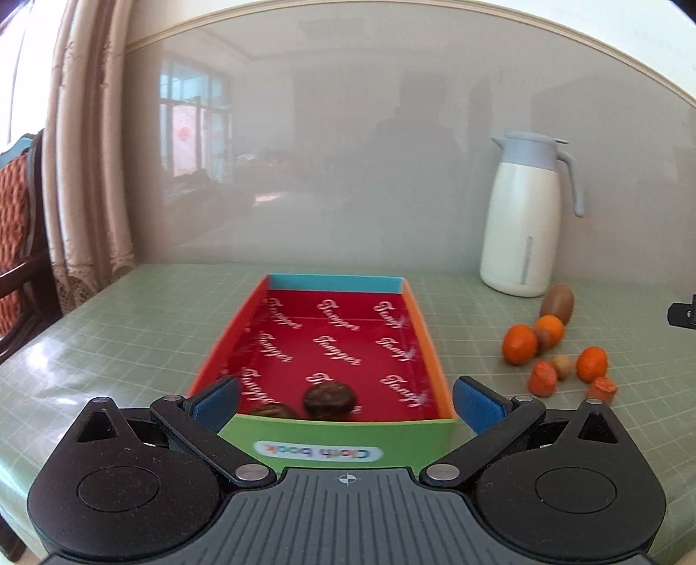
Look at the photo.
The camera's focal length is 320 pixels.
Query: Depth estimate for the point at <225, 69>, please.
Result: 48.1 centimeters
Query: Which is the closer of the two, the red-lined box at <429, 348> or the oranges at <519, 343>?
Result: The red-lined box
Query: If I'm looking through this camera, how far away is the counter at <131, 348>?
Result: 31.6 centimeters
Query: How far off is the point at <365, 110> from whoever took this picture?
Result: 50.1 centimeters
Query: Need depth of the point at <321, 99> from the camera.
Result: 49.9 centimeters
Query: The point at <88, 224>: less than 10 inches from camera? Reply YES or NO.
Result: NO
